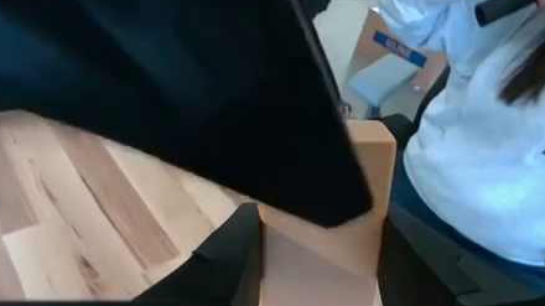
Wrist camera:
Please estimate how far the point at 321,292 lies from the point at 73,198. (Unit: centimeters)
39.9 centimetres
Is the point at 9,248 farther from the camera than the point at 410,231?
yes
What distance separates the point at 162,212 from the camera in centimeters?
44.4 centimetres
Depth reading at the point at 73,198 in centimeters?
43.2 centimetres
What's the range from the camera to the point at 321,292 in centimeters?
10.2 centimetres
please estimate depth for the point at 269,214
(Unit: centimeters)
9.5 centimetres
